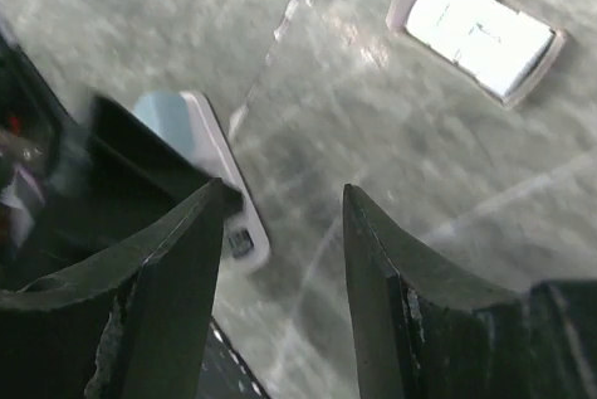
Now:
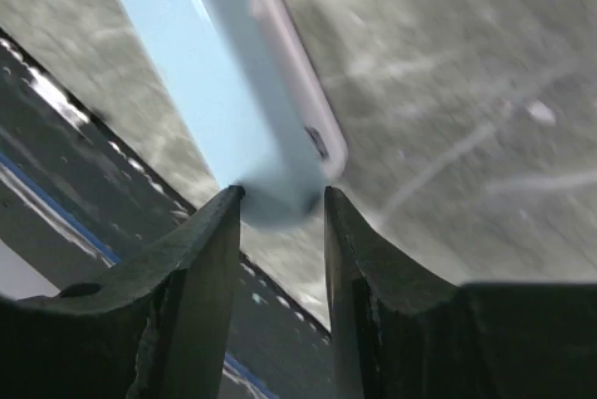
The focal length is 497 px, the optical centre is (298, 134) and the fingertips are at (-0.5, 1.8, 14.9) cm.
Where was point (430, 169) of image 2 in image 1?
[316, 256]
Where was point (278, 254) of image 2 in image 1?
[249, 341]
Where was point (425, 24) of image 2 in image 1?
[294, 155]
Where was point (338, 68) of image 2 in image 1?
[260, 189]
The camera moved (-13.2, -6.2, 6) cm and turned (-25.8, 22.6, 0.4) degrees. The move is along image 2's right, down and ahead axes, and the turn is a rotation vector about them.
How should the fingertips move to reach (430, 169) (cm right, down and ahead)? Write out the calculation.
In image 1: (316, 256)
Lens distortion: small
With the camera's turn undone = (316, 256) rotated by (25.8, -22.6, -0.4) degrees = (109, 26)
Disparity in x = 109 − 430 = -321 px
Pixels from centre = 109 − 298 = -189 px
Depth = (focal length × move right − pixels from centre × move ahead) / disparity = (497 × (-13.2) − (-189) × 6) / (-321) = (-6560.4 − (-1134)) / (-321) = -5426.4 / (-321) = 16.9 cm
Right of the camera = (x − centre x) × depth / focal length = (430 − 298) × 16.9 / 497 = 4.5 cm
Down from the camera = (y − centre y) × depth / focal length = (169 − 134) × 16.9 / 497 = 1.2 cm
Offset = (right, down, depth) − fingertips = (4.5, 1.2, 16.9) − (-0.5, 1.8, 14.9) = (5.0, -0.6, 2.0) cm
Between the fingers? no
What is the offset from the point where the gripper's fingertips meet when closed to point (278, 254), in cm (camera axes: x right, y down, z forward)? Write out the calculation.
In image 1: (249, 341)
Lens distortion: small
With the camera's turn undone = (249, 341) rotated by (25.8, -22.6, -0.4) degrees = (42, 115)
Disparity in x = 42 − 278 = -236 px
Pixels from centre = 42 − 298 = -256 px
Depth = (focal length × move right − pixels from centre × move ahead) / disparity = (497 × (-13.2) − (-256) × 6) / (-236) = (-6560.4 − (-1536)) / (-236) = -5024.4 / (-236) = 21.3 cm
Right of the camera = (x − centre x) × depth / focal length = (278 − 298) × 21.3 / 497 = -0.9 cm
Down from the camera = (y − centre y) × depth / focal length = (254 − 134) × 21.3 / 497 = 5.1 cm
Offset = (right, down, depth) − fingertips = (-0.9, 5.1, 21.3) − (-0.5, 1.8, 14.9) = (-0.4, 3.3, 6.4) cm
Between the fingers? no
